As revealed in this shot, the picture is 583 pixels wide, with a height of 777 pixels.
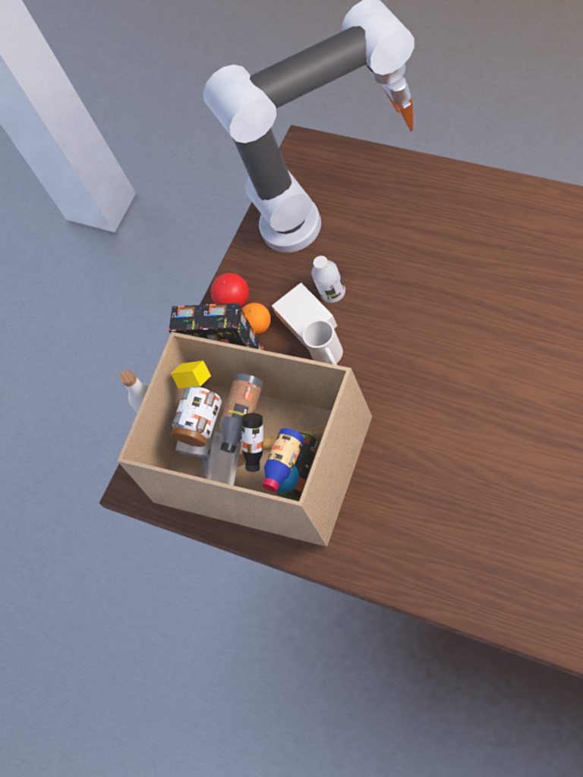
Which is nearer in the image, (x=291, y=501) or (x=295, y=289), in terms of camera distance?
(x=291, y=501)

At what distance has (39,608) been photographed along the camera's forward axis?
3.754 meters

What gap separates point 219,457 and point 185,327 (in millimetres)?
281

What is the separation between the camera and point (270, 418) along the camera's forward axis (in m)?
2.879

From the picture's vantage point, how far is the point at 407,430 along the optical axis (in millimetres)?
2791

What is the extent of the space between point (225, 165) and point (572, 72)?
1124 mm

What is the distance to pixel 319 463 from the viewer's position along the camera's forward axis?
2.572 metres

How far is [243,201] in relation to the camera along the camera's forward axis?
4.230 meters

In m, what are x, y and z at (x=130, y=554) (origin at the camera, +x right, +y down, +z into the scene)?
(-0.452, 0.465, 3.762)

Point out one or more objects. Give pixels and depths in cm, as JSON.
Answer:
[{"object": "bottle", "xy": [328, 280], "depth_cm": 290.1}]

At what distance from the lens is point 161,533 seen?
148.31 inches

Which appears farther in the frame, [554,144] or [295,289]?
[554,144]

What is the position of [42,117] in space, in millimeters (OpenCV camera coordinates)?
(-705, -767, 3792)

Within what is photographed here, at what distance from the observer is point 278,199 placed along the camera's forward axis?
9.582 ft

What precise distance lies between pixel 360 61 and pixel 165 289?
153.9cm

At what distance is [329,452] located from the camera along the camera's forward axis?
261.8 cm

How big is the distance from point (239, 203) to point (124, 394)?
0.724 meters

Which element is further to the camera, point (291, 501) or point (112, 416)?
point (112, 416)
